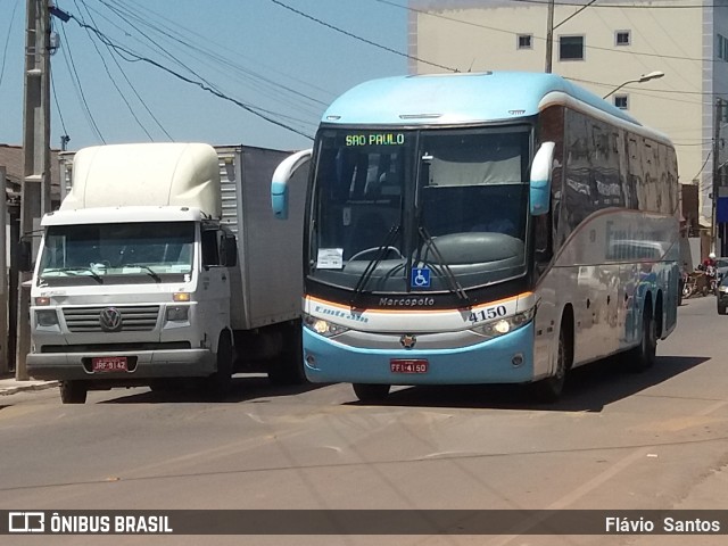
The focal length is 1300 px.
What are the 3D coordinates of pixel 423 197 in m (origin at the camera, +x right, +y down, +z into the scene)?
(0.63, -0.80, 13.69)

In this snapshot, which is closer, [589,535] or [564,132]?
[589,535]

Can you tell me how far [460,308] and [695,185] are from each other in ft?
177

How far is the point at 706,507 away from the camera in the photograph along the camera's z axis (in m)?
9.09

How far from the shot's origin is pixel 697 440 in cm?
1225

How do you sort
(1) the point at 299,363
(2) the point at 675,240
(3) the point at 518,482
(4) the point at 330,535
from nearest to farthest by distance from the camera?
1. (4) the point at 330,535
2. (3) the point at 518,482
3. (1) the point at 299,363
4. (2) the point at 675,240

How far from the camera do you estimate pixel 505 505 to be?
905 centimetres

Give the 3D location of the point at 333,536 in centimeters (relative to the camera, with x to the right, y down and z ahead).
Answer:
(-19, 164, 808)

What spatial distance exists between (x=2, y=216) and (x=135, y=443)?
9449mm

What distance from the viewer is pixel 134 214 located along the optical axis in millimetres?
15664

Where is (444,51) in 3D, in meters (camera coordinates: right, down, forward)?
(4.25, -11.72, 68.75)

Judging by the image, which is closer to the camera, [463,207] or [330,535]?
[330,535]

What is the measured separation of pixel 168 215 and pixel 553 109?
15.7 feet

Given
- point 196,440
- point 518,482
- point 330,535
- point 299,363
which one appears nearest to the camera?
point 330,535

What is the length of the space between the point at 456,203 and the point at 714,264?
1712 inches

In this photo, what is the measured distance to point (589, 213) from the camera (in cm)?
1595

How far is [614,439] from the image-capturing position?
1217cm

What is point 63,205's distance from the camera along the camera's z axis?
16.4m

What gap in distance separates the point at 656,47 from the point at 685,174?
697cm

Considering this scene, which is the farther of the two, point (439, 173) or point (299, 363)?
point (299, 363)

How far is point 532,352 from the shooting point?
535 inches

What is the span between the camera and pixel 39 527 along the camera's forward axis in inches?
339

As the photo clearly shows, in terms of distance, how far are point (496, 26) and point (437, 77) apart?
54919 mm
